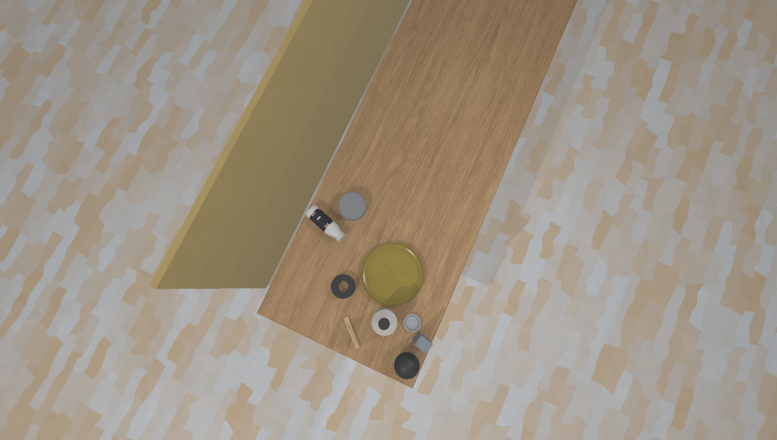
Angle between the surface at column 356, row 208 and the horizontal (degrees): 0°
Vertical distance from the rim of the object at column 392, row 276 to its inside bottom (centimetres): 1.0 centimeters
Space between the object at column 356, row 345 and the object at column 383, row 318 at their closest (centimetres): 6.2 centimeters
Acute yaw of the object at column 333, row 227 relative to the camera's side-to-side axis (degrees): 41°
